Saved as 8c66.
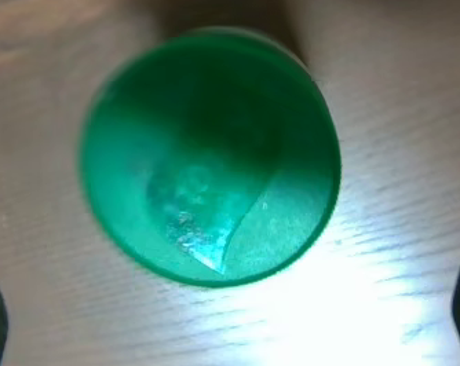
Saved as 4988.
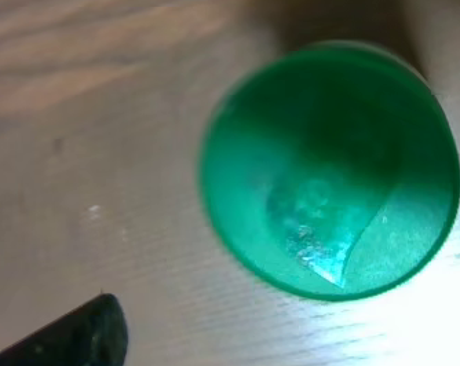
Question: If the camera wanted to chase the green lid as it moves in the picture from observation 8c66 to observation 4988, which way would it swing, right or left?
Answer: right

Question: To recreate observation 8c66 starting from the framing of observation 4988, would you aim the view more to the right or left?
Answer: right

